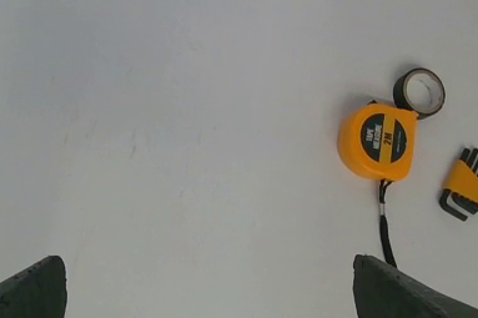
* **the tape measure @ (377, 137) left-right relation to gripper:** Right.
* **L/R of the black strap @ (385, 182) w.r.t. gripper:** Right.
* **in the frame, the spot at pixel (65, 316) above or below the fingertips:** Below.
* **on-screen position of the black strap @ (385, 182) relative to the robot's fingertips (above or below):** Above.
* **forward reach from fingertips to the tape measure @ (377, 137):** 20 cm.
